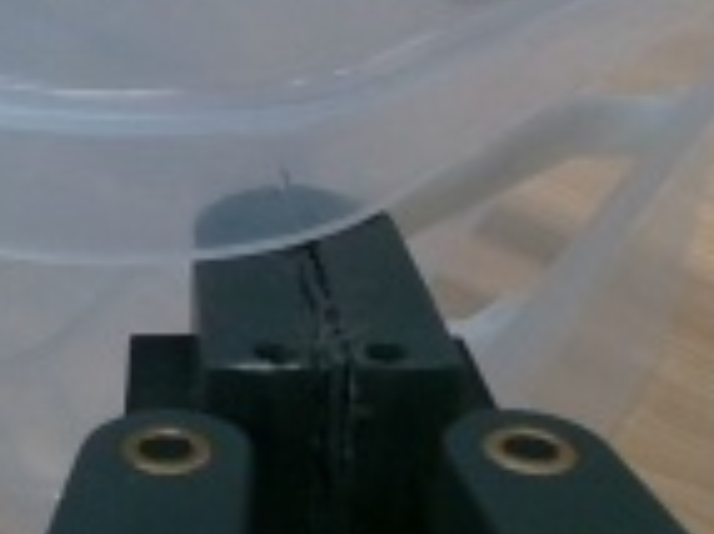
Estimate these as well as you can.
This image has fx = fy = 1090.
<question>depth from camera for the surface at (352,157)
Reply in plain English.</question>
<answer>I'd estimate 114mm.</answer>
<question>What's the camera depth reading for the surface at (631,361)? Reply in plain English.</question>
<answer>Looks like 260mm.</answer>
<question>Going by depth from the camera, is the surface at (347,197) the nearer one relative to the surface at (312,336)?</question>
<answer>No.</answer>
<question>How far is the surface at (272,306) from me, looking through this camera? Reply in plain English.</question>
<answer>About 93mm.</answer>
